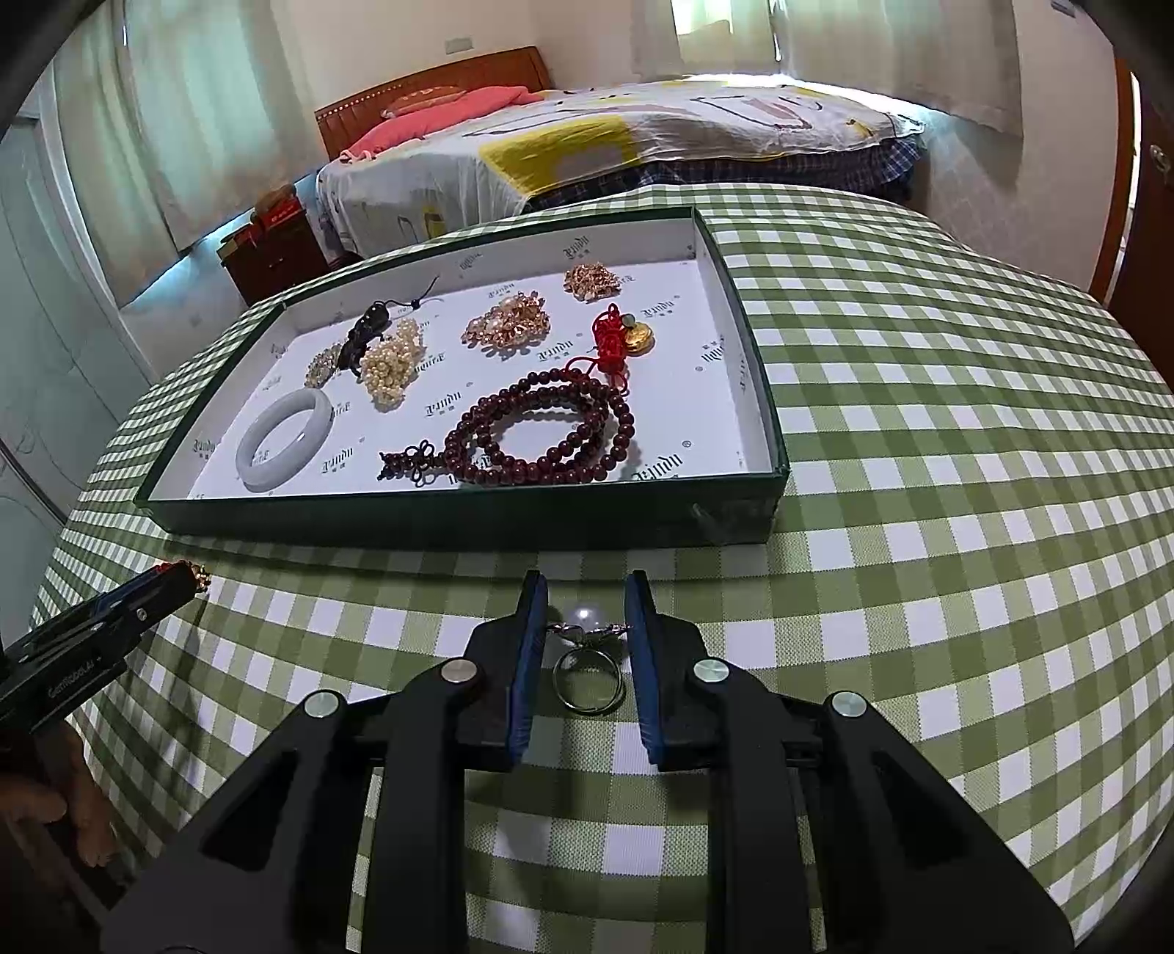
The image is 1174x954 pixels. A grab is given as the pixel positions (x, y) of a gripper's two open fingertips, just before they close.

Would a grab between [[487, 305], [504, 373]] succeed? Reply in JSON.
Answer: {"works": true}

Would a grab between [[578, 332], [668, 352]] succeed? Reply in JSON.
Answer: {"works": true}

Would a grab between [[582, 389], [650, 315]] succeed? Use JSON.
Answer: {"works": false, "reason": "blocked"}

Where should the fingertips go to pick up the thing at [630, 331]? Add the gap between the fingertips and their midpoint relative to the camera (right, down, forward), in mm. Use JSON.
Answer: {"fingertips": [[571, 339], [666, 357]], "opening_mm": 50, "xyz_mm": [14, -58, 203]}

